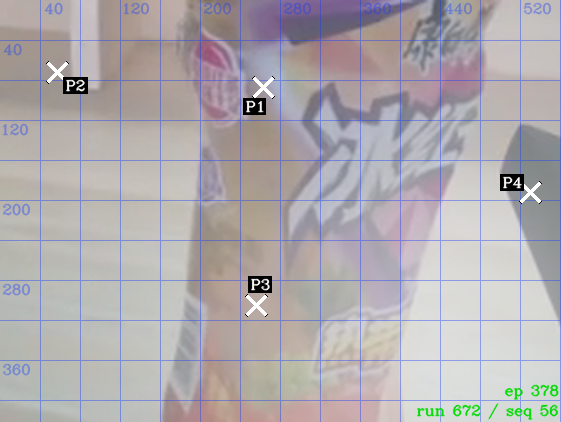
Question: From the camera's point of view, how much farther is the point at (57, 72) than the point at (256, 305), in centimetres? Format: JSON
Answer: {"result_cm": 34.4}

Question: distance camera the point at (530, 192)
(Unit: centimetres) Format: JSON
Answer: {"result_cm": 12.5}

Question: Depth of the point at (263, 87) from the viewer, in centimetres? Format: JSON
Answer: {"result_cm": 14.1}

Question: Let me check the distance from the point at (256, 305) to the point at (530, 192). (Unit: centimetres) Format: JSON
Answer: {"result_cm": 6.4}

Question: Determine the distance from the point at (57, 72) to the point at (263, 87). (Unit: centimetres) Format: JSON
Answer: {"result_cm": 40.5}

